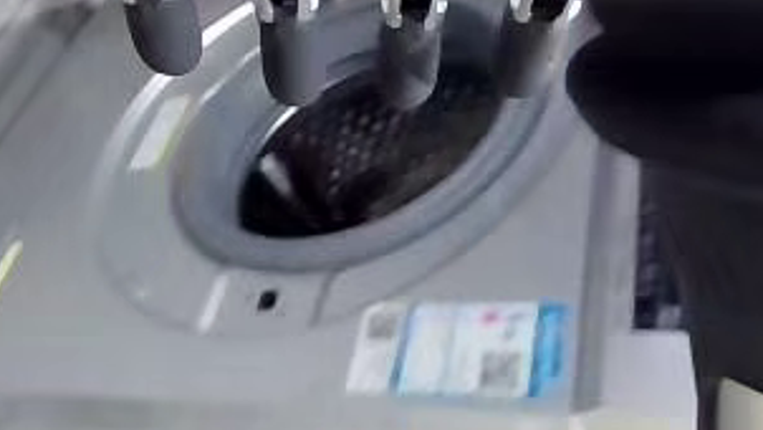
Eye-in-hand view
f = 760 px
Measured across, the blue-and-white sticker comes to 56 mm.
In this image, the depth of the blue-and-white sticker is roughly 459 mm.
